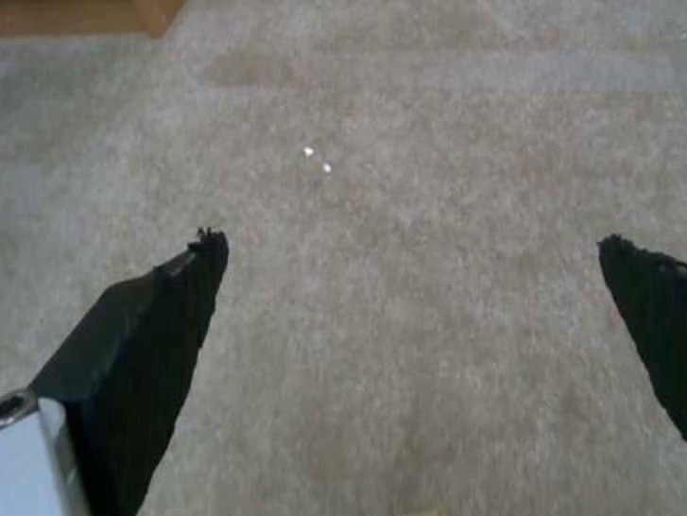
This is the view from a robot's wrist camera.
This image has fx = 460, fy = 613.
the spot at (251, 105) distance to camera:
49.3 cm
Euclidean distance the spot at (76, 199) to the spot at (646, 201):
51.0 cm
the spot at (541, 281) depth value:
31.8 cm
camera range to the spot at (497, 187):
37.0 cm
